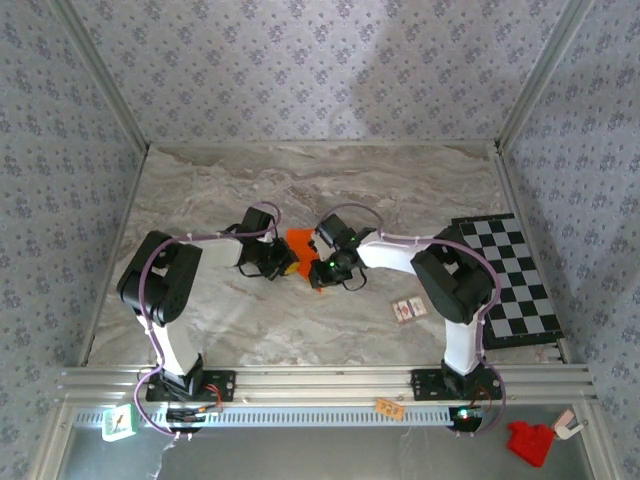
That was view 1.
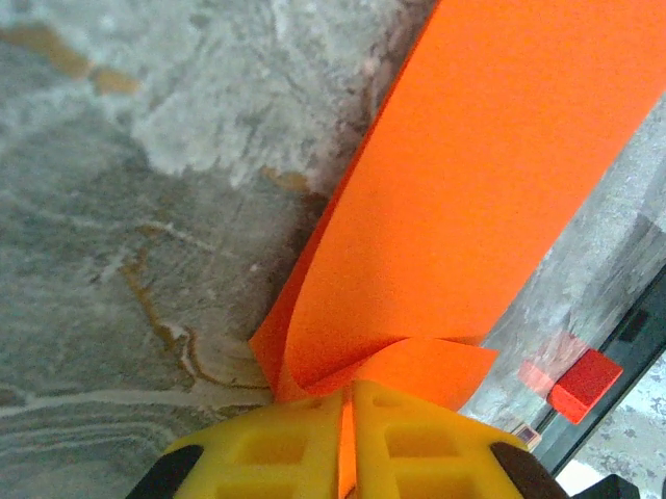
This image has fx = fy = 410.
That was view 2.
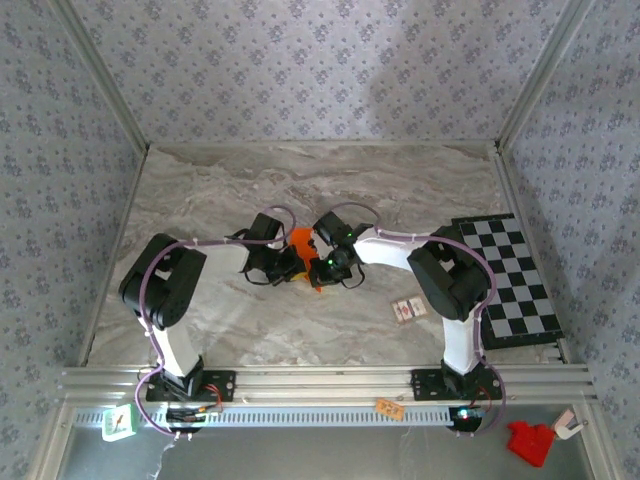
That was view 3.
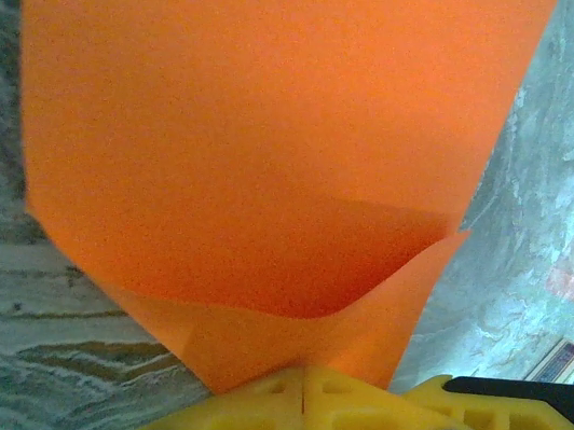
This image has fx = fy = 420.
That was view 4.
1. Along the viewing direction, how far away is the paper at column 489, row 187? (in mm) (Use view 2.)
The paper at column 489, row 187 sits about 86mm away.
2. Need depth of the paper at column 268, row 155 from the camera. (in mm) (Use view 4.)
Somewhere near 63mm.
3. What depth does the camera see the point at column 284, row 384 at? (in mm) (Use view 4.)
79mm or so.
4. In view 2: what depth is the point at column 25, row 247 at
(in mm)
37mm or so.
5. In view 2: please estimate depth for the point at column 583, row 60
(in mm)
Roughly 82mm from the viewpoint.
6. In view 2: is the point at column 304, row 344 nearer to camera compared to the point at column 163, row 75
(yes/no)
No.
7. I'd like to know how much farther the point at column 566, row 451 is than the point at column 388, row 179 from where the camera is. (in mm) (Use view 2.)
Just about 376mm.
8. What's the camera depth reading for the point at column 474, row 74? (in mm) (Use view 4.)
About 89mm.
